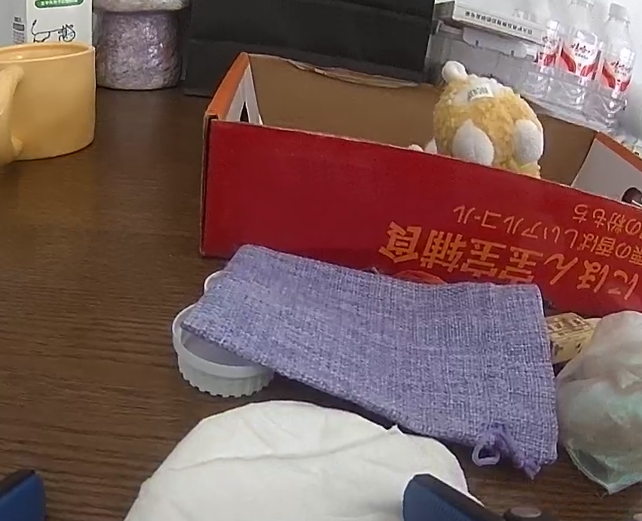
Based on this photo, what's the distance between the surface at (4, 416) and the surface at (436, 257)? 20.4 centimetres.
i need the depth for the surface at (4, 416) 16.0 centimetres.
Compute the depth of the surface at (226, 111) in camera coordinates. 26.6 centimetres.
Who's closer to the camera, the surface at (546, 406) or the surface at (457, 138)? The surface at (546, 406).
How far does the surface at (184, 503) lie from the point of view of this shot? 13.0 centimetres.
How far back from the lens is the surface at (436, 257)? 27.4 centimetres.
